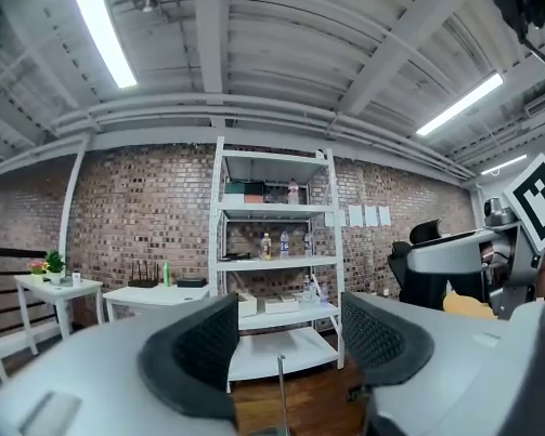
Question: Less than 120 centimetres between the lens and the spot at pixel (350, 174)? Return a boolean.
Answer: false

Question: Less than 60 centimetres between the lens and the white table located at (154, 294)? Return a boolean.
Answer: false

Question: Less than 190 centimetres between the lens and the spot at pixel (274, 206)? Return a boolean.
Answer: true

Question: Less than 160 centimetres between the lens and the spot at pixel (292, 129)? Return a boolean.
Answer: false

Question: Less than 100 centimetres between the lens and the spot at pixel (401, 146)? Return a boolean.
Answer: false

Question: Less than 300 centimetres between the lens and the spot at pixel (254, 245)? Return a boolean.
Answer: true

